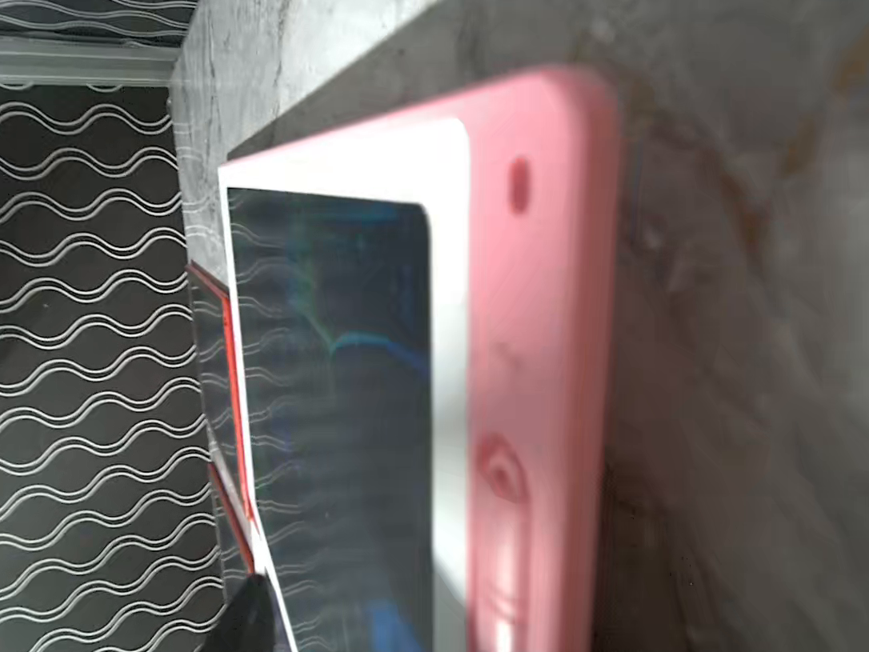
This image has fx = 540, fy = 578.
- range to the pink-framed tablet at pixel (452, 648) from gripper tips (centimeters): 1.5
